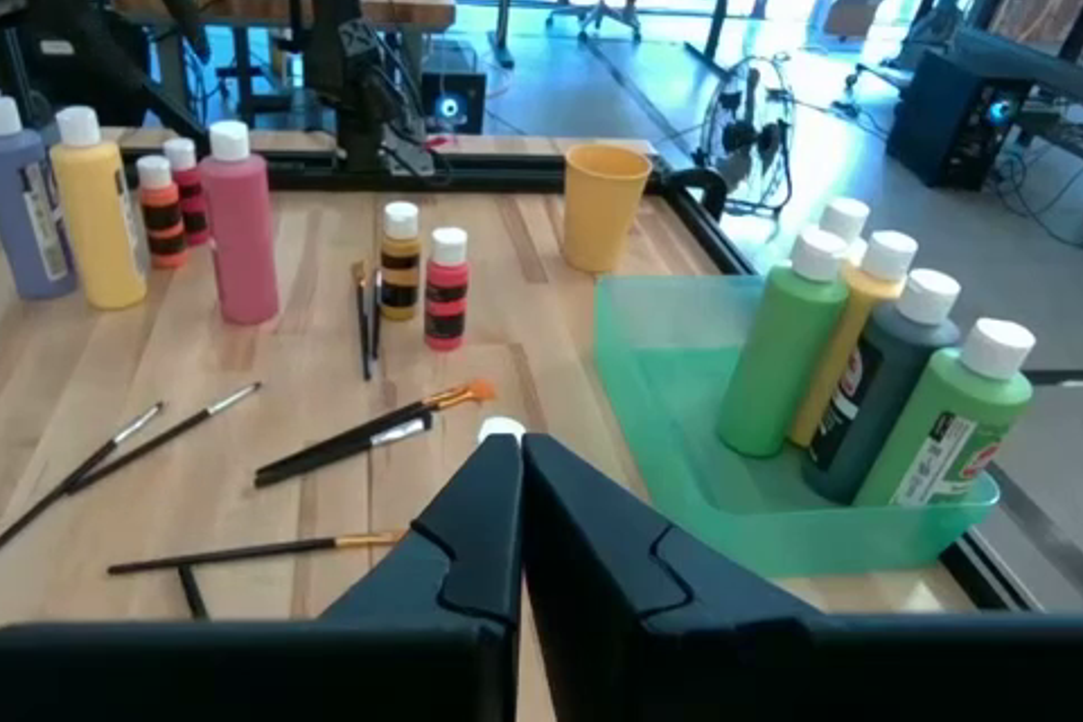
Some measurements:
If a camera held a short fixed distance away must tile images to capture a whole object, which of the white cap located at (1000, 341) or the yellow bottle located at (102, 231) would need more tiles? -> the yellow bottle
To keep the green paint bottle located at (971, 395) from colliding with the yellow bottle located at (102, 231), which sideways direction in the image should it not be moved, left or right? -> left
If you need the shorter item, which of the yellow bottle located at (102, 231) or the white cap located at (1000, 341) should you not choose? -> the yellow bottle
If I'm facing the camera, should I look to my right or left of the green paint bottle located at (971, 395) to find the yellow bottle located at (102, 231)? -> right
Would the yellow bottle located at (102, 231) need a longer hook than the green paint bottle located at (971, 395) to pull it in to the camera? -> yes
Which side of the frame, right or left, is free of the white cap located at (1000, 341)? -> left
